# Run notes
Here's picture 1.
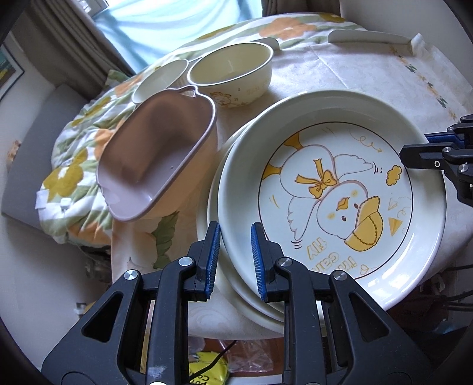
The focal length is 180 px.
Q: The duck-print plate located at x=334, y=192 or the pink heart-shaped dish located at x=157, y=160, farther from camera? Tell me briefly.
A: Probably the pink heart-shaped dish.
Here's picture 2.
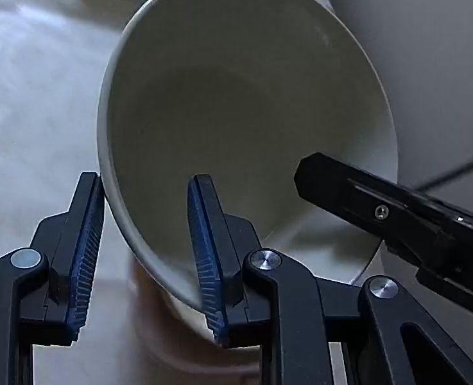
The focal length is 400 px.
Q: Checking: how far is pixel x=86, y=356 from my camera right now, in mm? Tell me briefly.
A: 245 mm, roughly.
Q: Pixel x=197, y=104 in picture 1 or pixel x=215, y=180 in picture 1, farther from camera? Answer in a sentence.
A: Pixel x=197, y=104 in picture 1 is deeper.
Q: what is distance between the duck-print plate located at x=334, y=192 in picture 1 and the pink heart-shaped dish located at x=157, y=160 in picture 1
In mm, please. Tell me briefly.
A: Around 233 mm.
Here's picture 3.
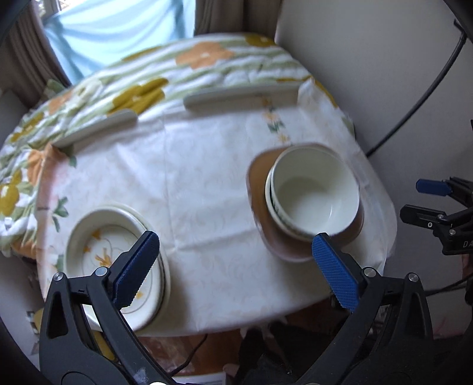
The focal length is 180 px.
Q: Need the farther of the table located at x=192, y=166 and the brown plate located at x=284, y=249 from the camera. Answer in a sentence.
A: The table is deeper.
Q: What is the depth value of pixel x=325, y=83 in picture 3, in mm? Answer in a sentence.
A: The depth is 828 mm.
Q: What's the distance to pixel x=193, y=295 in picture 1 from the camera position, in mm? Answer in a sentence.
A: I'd estimate 65 mm.
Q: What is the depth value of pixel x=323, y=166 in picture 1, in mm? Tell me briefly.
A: Looks like 153 mm.
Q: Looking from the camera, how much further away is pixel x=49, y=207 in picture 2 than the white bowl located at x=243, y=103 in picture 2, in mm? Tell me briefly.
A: 98 mm more distance.
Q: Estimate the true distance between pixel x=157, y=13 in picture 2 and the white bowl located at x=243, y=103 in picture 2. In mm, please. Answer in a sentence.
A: The distance is about 59 mm.
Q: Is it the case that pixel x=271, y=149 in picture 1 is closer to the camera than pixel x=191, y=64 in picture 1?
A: Yep
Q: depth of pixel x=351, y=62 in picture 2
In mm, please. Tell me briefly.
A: Maybe 155 mm.
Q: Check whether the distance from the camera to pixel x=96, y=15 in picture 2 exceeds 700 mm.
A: Nope
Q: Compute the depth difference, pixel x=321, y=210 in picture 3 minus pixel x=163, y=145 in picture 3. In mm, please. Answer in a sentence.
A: I'd say -83 mm.
